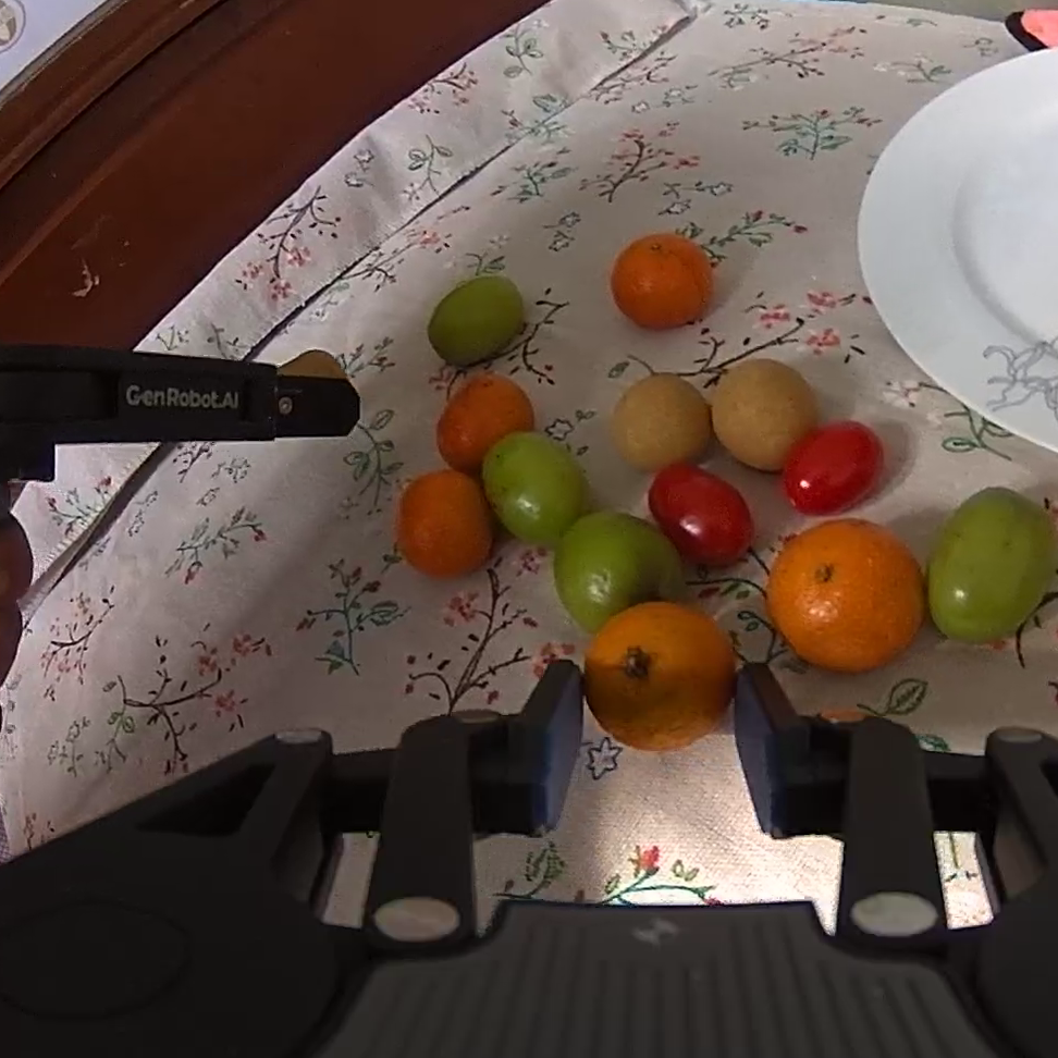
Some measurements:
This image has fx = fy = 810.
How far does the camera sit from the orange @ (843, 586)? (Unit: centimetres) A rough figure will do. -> 16 centimetres.
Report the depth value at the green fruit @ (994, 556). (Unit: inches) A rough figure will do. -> 6 inches.
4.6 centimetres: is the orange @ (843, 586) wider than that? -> Nope.
